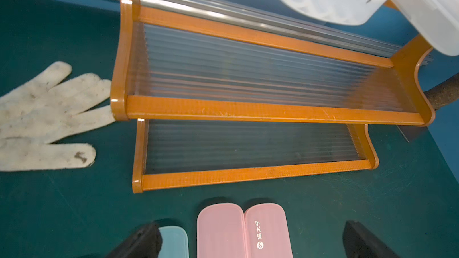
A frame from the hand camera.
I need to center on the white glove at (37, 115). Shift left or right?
left
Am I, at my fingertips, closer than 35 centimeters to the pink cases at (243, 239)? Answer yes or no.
yes
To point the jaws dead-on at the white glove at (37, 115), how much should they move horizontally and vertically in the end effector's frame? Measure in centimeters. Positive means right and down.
(-30.8, 3.4)
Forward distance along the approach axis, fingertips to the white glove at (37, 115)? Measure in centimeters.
18.3
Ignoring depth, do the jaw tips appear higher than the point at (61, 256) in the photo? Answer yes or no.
yes
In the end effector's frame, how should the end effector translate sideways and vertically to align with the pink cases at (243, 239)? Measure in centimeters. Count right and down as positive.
(-1.2, 20.1)
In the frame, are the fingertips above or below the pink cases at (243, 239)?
above
